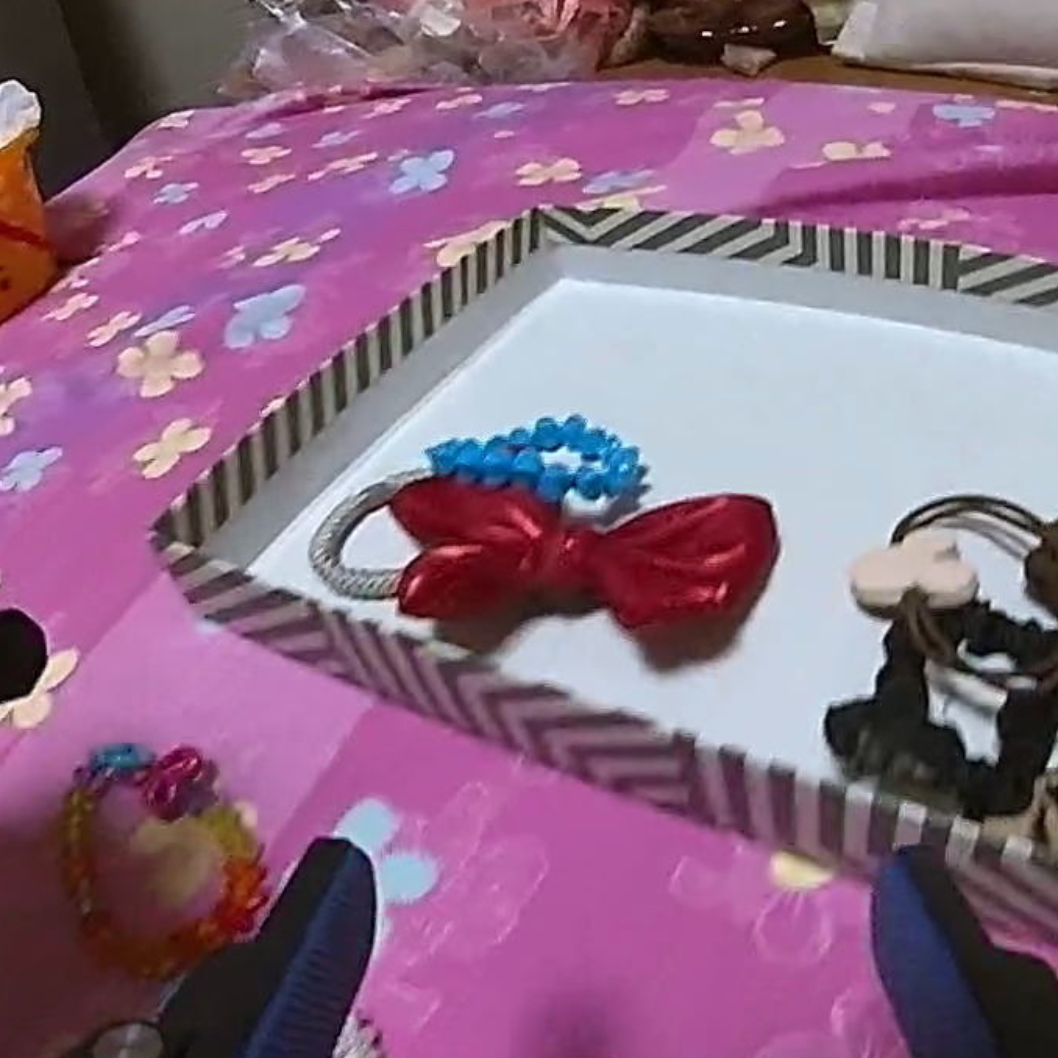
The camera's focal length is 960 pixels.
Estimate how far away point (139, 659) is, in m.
0.282
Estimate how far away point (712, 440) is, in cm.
30.6
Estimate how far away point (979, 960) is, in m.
0.089
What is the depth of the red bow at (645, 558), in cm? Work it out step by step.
True span ≈ 9.3 cm
Opposite edges: (424, 548), (772, 565)
Apparent span = √((772 − 424)² + (565 − 548)²) = 348 px
Depth = focal length × true span / apparent span = 960 × 9.3 / 348 = 25.7 cm
